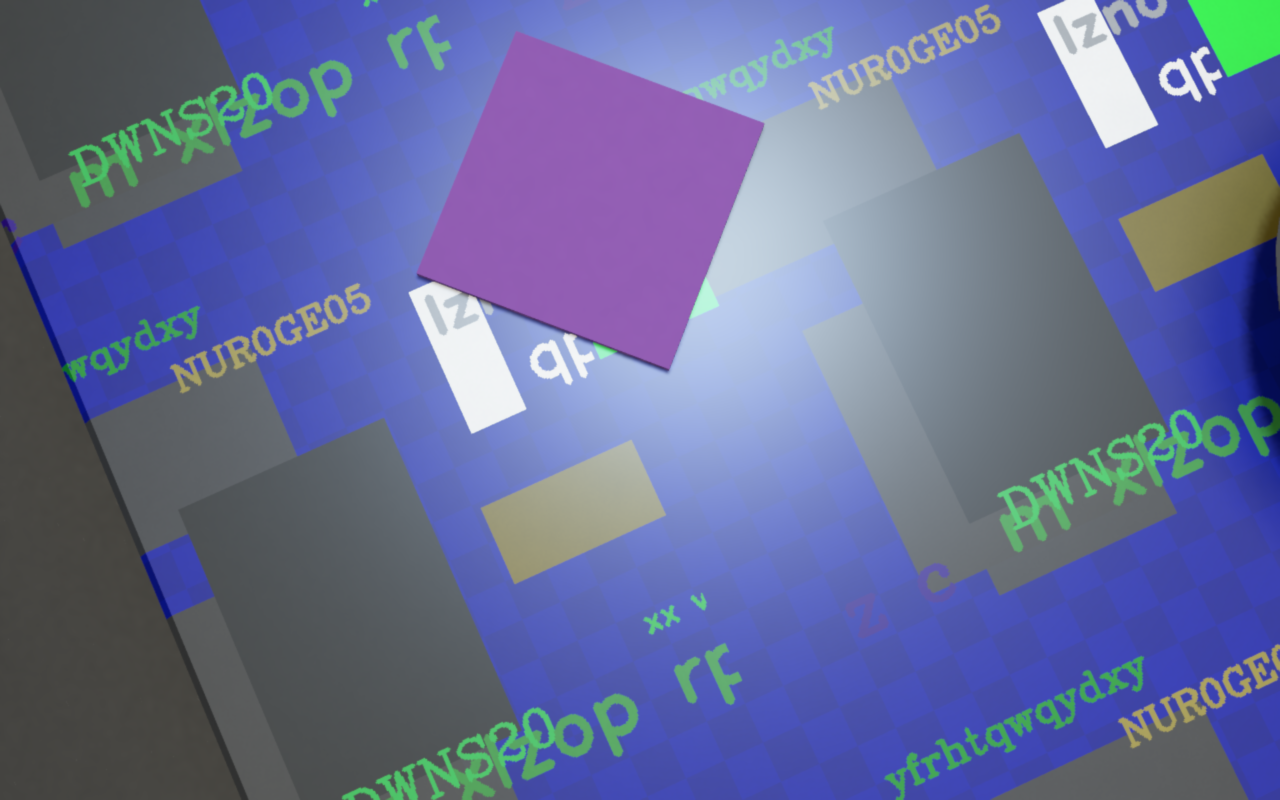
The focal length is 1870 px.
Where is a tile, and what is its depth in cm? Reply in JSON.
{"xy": [591, 200], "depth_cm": 44.7}
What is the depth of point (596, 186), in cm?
44.7
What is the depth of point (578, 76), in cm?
45.1
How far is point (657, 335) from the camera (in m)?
0.442
